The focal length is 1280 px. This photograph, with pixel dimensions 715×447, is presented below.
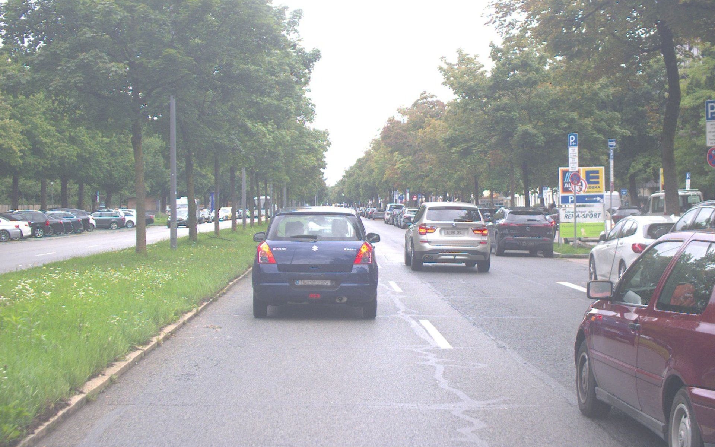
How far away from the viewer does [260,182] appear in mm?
69660

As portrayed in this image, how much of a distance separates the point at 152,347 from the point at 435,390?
344cm

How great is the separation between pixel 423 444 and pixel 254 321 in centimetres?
841

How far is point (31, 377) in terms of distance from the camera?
8.31 meters

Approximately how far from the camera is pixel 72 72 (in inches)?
1049

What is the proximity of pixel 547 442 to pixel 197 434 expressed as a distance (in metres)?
2.30

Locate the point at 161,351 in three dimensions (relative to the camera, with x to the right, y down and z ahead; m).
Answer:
(-1.99, 1.35, 13.10)

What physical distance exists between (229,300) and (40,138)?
61578 millimetres

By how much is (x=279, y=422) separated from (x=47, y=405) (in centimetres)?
161

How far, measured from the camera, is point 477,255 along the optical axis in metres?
29.0

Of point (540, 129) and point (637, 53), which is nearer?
point (637, 53)

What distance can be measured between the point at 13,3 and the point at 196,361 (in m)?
17.6

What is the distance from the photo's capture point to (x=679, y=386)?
6651 millimetres

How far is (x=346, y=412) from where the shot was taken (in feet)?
30.7

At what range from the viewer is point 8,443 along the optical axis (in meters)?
7.30

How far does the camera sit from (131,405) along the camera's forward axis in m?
9.59

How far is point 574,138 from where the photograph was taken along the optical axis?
158ft

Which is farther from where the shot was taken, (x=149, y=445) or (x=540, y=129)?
(x=540, y=129)

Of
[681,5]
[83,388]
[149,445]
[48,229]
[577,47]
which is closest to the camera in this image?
[149,445]

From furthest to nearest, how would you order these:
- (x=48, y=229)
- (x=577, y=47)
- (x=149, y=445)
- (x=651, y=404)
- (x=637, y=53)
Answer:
1. (x=48, y=229)
2. (x=637, y=53)
3. (x=577, y=47)
4. (x=149, y=445)
5. (x=651, y=404)

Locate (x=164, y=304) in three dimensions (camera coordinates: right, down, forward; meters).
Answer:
(-2.31, 1.02, 15.42)

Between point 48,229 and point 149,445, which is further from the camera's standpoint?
point 48,229

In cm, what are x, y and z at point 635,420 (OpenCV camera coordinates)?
(175, 125, 797)
